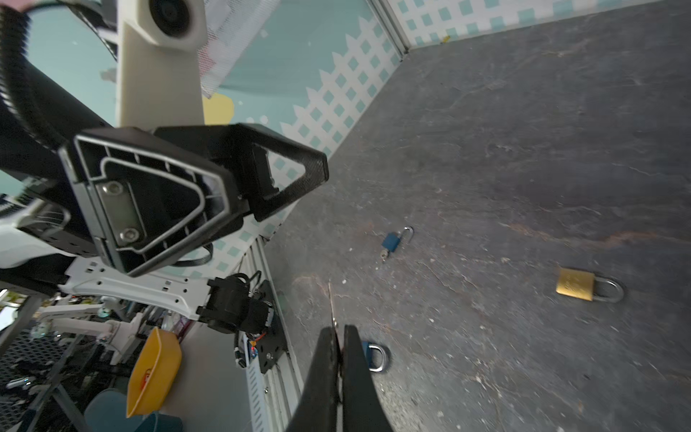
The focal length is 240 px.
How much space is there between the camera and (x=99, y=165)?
10.6 cm

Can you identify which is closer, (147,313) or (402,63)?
(402,63)

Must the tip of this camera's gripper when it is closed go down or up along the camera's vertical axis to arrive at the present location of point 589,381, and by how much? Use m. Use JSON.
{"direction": "down", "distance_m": 0.087}

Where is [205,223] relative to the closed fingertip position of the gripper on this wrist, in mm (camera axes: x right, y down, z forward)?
(-53, -44, 2)

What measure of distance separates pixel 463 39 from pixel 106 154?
0.685 metres

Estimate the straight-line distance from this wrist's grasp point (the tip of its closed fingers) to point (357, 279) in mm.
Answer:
338

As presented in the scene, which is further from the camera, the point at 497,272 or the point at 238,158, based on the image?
the point at 497,272

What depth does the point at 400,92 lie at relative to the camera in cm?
63.0

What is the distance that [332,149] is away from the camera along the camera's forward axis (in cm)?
80.0

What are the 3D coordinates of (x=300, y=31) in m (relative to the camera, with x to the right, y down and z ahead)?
(-0.105, -0.439, 0.645)

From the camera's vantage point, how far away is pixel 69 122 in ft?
0.517

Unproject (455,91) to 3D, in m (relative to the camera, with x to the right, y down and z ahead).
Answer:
(0.233, -0.217, 0.488)

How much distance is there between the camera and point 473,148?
0.393m

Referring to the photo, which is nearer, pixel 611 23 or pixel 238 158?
pixel 238 158

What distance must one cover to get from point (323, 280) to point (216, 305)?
0.198m

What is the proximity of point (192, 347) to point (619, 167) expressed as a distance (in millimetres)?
970

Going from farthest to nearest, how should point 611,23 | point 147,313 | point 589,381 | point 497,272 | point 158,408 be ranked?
point 147,313, point 158,408, point 611,23, point 497,272, point 589,381

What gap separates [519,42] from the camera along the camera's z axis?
43.4cm

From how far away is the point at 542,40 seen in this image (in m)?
0.402

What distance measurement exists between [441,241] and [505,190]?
0.342ft

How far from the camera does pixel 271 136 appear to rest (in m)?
0.149

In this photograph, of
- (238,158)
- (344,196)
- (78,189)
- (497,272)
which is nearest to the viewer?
(78,189)

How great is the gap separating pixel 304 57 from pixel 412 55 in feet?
1.002

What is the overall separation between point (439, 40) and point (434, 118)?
0.305 m

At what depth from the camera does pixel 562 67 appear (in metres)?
0.355

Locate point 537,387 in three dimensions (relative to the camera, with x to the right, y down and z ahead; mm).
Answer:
(181, 155, 221)

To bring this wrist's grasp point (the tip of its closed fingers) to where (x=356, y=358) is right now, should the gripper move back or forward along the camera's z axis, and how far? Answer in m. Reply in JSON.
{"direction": "back", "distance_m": 0.020}
